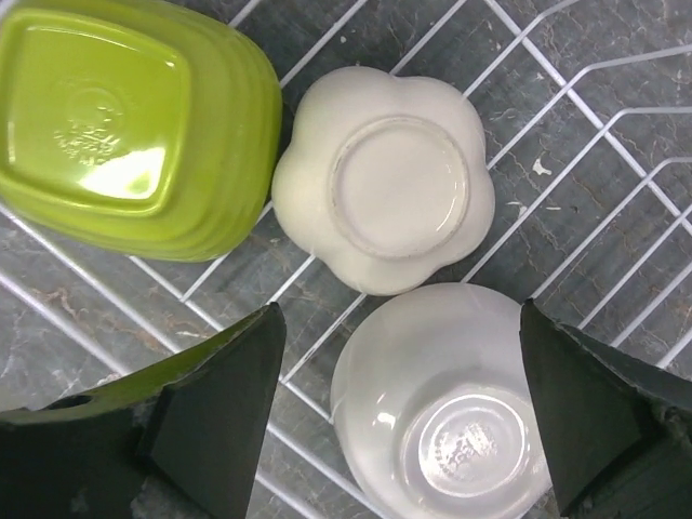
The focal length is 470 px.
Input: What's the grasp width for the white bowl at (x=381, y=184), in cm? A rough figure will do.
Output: The real width of the white bowl at (x=381, y=184) is roughly 8 cm.
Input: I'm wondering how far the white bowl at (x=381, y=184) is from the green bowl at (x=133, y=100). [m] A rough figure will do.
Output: The straight-line distance between the green bowl at (x=133, y=100) and the white bowl at (x=381, y=184) is 0.09 m.
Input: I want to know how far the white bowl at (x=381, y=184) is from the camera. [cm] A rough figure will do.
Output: The range from the camera to the white bowl at (x=381, y=184) is 17 cm.
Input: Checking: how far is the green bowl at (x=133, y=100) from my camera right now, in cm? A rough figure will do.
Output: The green bowl at (x=133, y=100) sits 15 cm from the camera.
